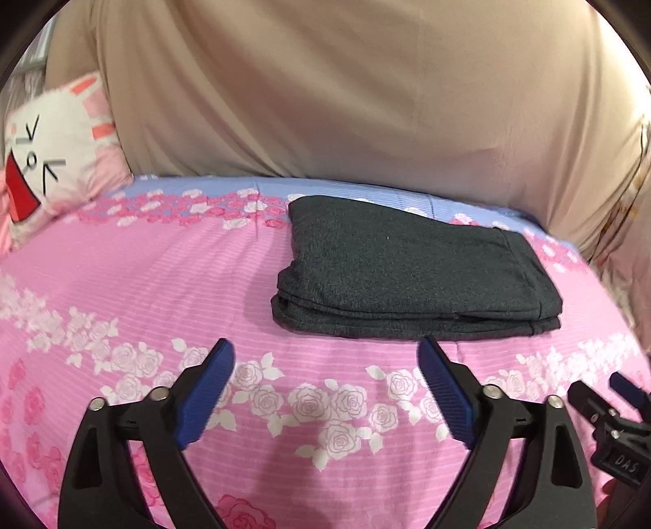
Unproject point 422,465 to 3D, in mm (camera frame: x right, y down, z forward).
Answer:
(57, 116, 110)

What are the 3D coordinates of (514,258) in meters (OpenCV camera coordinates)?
(0.226, -0.018, 0.244)

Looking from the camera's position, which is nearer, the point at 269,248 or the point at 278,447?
the point at 278,447

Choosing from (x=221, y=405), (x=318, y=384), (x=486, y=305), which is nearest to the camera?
(x=221, y=405)

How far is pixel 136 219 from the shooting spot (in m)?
0.302

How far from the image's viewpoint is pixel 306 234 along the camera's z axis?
234mm

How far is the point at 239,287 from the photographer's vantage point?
21.6 cm

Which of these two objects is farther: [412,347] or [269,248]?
[269,248]

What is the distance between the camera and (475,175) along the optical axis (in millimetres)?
402

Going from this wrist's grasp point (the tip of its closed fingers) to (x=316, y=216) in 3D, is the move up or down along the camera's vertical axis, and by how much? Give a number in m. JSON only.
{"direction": "up", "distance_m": 0.096}

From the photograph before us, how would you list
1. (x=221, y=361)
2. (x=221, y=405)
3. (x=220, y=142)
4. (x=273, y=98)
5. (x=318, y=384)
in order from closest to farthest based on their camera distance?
1. (x=221, y=361)
2. (x=221, y=405)
3. (x=318, y=384)
4. (x=273, y=98)
5. (x=220, y=142)

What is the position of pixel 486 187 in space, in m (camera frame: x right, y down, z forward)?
(0.333, -0.178, 0.431)

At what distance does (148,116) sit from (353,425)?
0.608 m

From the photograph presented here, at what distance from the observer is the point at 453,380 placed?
7.7 centimetres

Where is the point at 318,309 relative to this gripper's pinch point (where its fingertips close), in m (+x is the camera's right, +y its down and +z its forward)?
(-0.006, -0.009, 0.046)

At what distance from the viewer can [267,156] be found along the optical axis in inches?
16.92

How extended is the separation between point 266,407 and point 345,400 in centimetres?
5.0

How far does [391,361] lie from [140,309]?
0.216 metres

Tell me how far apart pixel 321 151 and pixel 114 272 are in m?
0.368

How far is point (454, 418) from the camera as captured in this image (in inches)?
2.76

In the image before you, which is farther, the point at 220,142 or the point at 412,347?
the point at 220,142

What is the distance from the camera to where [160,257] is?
0.235 meters

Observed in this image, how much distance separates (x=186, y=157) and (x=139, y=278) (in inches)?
13.78

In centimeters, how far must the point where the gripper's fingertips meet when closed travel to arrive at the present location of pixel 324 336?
5.6

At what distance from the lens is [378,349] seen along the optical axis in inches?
7.11

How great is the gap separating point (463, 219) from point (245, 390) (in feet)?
1.441

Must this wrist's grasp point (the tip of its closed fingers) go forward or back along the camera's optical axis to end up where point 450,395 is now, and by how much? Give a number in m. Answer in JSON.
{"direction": "back", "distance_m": 0.054}
